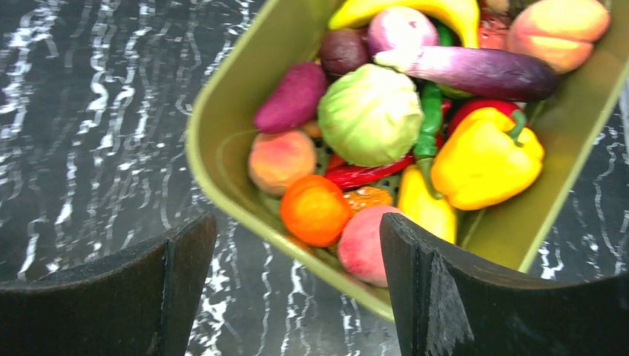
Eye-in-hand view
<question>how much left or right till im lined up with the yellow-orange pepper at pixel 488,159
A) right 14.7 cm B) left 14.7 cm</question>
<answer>A)</answer>
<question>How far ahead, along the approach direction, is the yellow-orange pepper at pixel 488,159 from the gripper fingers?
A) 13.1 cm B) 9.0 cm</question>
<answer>B)</answer>
